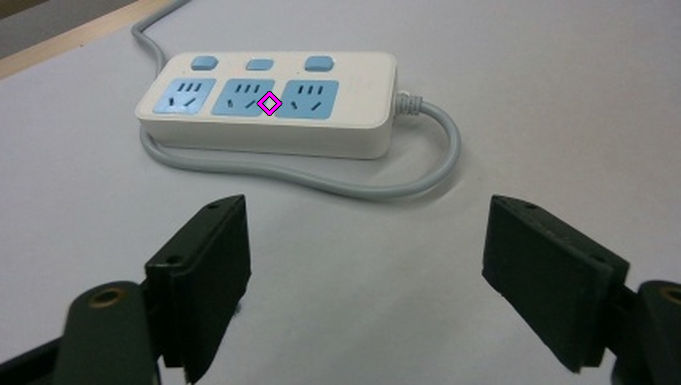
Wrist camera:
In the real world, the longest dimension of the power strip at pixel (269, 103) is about 7 inches.
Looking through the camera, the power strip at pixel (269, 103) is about 8 inches away.
